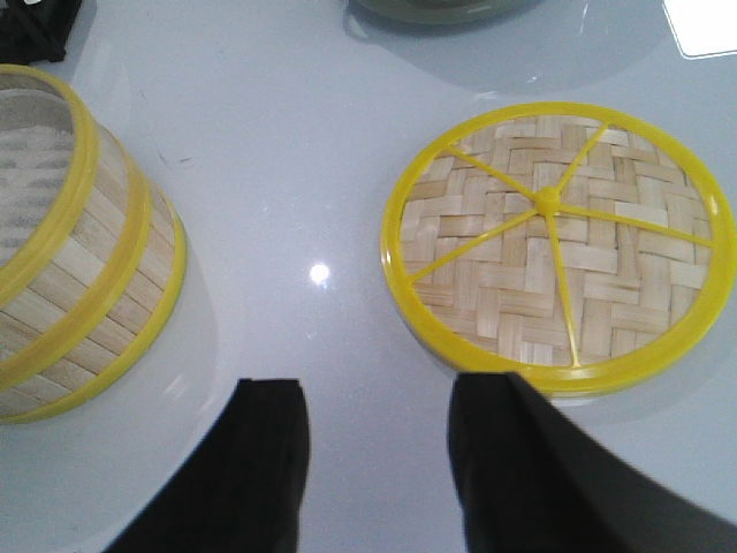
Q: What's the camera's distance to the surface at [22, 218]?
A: That's 0.382 m.
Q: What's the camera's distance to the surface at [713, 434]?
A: That's 0.315 m.
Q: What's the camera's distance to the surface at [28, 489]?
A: That's 0.374 m.
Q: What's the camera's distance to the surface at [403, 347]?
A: That's 0.374 m.
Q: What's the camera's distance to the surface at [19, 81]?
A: That's 0.399 m.
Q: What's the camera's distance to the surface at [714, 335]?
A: That's 0.341 m.
